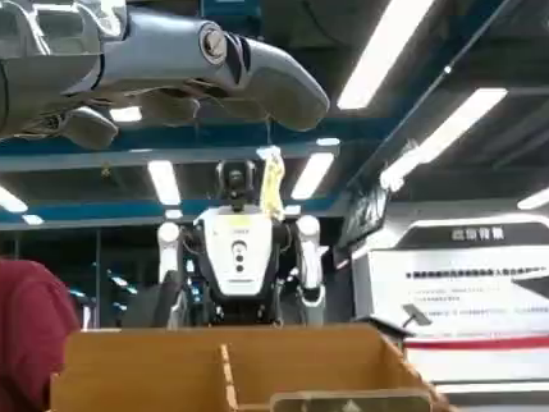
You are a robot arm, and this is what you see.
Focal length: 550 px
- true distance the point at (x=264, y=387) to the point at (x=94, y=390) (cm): 8.9
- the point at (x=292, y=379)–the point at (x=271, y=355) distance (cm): 1.6
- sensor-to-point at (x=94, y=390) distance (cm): 27.2
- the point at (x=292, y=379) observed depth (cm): 28.6
